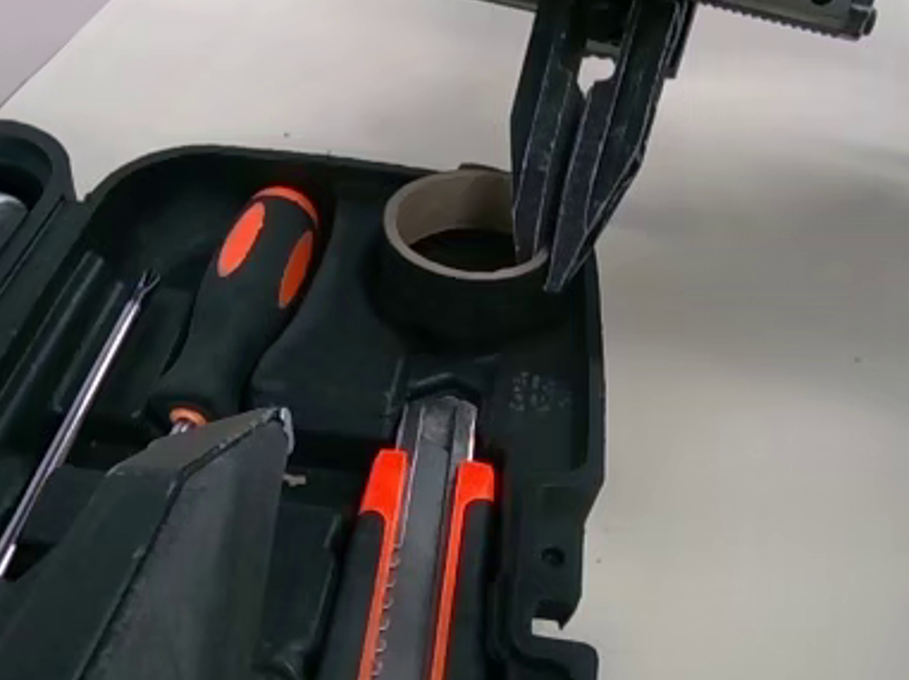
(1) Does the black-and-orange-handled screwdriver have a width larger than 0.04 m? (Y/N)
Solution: N.
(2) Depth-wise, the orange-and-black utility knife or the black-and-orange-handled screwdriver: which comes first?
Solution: orange-and-black utility knife
